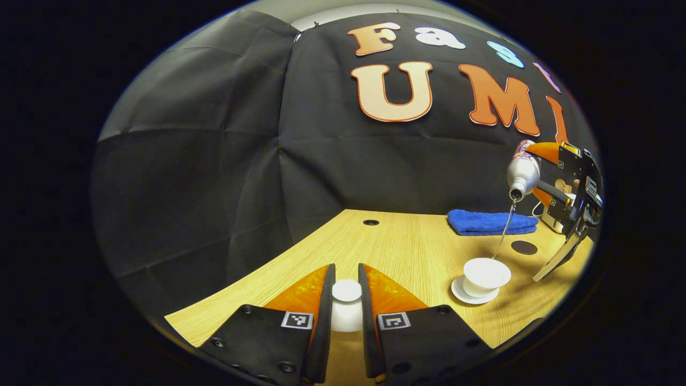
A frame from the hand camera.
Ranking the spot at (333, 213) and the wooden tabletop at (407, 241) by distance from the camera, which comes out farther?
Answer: The spot at (333, 213) is farther.
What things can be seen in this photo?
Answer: In view are a wooden table, a white cup on a saucer, a blue cloth, a silver bottle, a small white object between gripper fingers, another gripper, and colorful letters on a black backdrop.
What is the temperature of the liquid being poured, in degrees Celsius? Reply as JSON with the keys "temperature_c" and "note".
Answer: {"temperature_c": null, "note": "The liquid's temperature can't be told from the photo."}
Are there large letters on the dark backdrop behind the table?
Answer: Yes, large colorful letters are on the dark backdrop.
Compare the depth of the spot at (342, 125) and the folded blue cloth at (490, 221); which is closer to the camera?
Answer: The folded blue cloth at (490, 221) sits closer.
